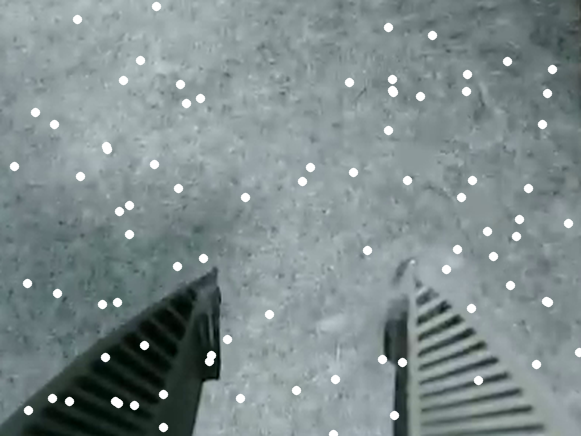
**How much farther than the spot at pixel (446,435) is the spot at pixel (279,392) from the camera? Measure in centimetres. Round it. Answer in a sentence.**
The spot at pixel (279,392) sits deeper in the scene than the spot at pixel (446,435), by 11 centimetres.

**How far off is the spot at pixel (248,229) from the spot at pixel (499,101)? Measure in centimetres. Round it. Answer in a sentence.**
The segment joining the spot at pixel (499,101) and the spot at pixel (248,229) has a length of 9 centimetres.

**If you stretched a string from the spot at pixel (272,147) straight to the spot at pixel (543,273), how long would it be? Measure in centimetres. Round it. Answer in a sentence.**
Taking depth into account, the spot at pixel (272,147) and the spot at pixel (543,273) are 9 centimetres apart.

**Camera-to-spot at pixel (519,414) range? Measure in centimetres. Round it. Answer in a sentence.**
From where the picture was taken, the spot at pixel (519,414) is about 9 centimetres away.

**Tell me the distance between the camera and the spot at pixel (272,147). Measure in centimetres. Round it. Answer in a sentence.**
Along the camera's viewing axis, the spot at pixel (272,147) is 21 centimetres out.

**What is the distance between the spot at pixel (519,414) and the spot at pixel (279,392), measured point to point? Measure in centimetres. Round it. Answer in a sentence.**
The Euclidean distance from the spot at pixel (519,414) to the spot at pixel (279,392) measures 11 centimetres.

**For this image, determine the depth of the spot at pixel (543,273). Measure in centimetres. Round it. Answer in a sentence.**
The spot at pixel (543,273) lies at roughly 19 centimetres from the camera.

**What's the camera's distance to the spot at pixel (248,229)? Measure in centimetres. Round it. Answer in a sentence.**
Along the camera's viewing axis, the spot at pixel (248,229) is 21 centimetres out.

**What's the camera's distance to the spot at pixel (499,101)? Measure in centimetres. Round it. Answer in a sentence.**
In this image, the depth of the spot at pixel (499,101) is roughly 20 centimetres.

